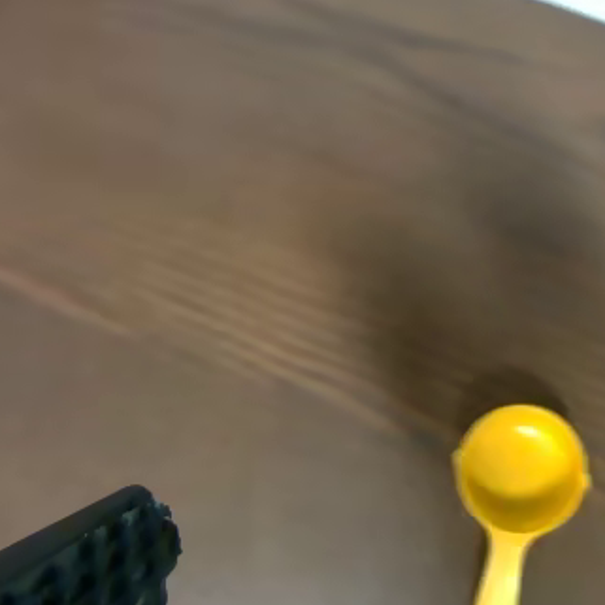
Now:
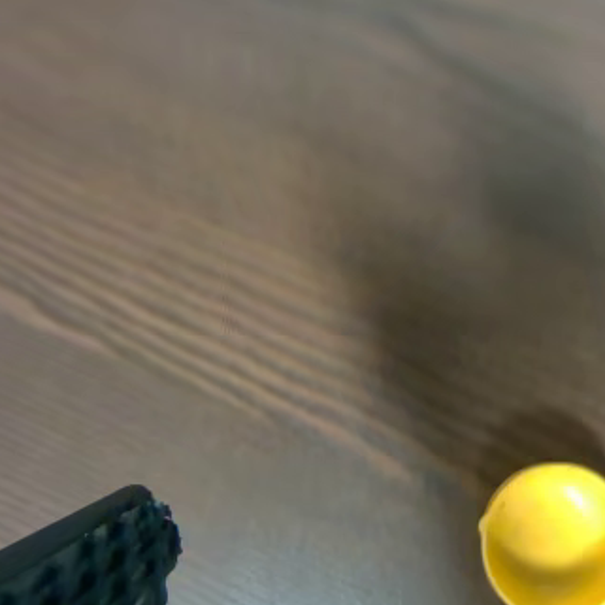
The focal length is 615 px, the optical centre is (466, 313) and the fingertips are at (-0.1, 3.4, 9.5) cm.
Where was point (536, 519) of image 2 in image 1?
[503, 455]
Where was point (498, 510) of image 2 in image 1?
[470, 450]
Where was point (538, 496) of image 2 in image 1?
[503, 435]
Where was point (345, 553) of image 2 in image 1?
[342, 492]
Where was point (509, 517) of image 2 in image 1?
[481, 455]
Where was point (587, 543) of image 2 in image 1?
[547, 474]
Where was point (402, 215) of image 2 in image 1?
[387, 217]
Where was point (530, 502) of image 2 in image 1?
[497, 440]
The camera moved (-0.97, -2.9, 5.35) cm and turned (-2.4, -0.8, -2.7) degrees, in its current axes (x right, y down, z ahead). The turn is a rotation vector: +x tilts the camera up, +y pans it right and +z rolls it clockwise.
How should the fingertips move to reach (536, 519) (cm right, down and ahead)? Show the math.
Match in image 1: (503, 455)
Lens distortion: small
Corrected for the turn = (503, 455) rotated by (2.4, 0.8, 2.7) degrees = (505, 430)
Parallax in y = 430 - 519 = -89 px
Pixels from centre = 430 - 313 = 117 px
Depth = (focal length * move down - pixels from centre * move ahead) / parallax = (615 * (-2.9) - 117 * 5.35) / (-89) = (-1783.5 - 625.95) / (-89) = -2409.45 / (-89) = 27.1 cm
Right of the camera = (x - centre x) * depth / focal length = (536 - 466) * 27.1 / 615 = 3.1 cm
Down from the camera = (y - centre y) * depth / focal length = (519 - 313) * 27.1 / 615 = 9.1 cm
From the fingertips = (right, down, depth) - fingertips = (3.1, 9.1, 27.1) - (-0.1, 3.4, 9.5) = (3.2, 5.7, 17.6) cm
Between the fingers? no
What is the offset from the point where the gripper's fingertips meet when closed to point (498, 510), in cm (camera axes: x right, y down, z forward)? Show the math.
Match in image 1: (470, 450)
Lens distortion: small
Corrected for the turn = (470, 450) rotated by (2.4, 0.8, 2.7) degrees = (473, 423)
Parallax in y = 423 - 510 = -87 px
Pixels from centre = 423 - 313 = 110 px
Depth = (focal length * move down - pixels from centre * move ahead) / parallax = (615 * (-2.9) - 110 * 5.35) / (-87) = (-1783.5 - 588.5) / (-87) = -2372 / (-87) = 27.3 cm
Right of the camera = (x - centre x) * depth / focal length = (498 - 466) * 27.3 / 615 = 1.4 cm
Down from the camera = (y - centre y) * depth / focal length = (510 - 313) * 27.3 / 615 = 8.7 cm
From the fingertips = (right, down, depth) - fingertips = (1.4, 8.7, 27.3) - (-0.1, 3.4, 9.5) = (1.5, 5.3, 17.8) cm
Between the fingers? no
